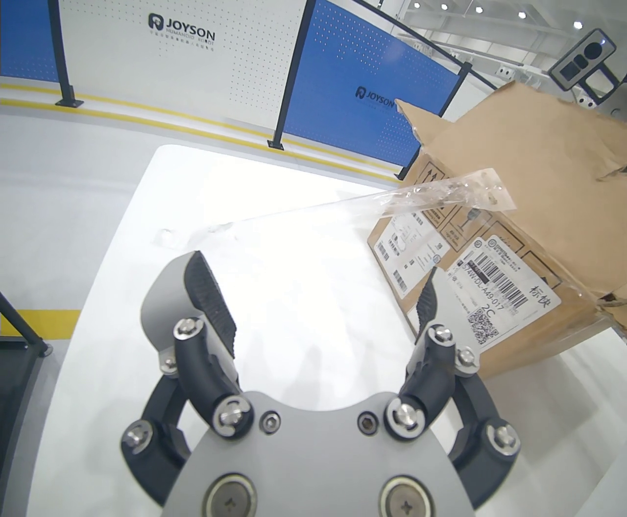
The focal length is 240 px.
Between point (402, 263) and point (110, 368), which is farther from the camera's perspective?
point (402, 263)

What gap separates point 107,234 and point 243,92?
155.4 centimetres

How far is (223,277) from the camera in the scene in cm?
25.1

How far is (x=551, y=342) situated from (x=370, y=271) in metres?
0.206

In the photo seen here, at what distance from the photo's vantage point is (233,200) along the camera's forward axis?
35.1cm

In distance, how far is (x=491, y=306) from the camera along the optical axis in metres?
0.196

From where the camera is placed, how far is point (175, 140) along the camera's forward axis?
163.2 centimetres

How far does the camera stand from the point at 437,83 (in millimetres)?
2000

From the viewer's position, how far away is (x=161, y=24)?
137.6 cm

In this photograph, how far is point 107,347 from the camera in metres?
0.168

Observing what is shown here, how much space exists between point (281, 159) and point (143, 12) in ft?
4.141

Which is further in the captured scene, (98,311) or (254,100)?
(254,100)

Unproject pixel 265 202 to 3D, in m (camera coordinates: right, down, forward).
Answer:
(-0.085, -0.090, 0.375)

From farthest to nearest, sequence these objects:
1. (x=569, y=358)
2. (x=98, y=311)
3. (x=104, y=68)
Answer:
(x=104, y=68), (x=569, y=358), (x=98, y=311)

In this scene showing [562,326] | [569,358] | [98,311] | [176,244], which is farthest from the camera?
[569,358]

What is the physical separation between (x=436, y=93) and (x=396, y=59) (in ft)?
1.731

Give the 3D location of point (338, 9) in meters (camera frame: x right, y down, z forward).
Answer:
(0.131, -1.740, 1.518)

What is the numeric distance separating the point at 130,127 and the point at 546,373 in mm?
2341

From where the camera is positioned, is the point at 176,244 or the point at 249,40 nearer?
the point at 176,244

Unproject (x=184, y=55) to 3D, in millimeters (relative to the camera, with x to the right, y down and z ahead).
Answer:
(-951, -1435, 1549)

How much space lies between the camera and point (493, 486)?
0.170 ft

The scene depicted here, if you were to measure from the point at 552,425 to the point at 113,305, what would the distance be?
19.52 inches

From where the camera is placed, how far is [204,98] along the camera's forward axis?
1.811m
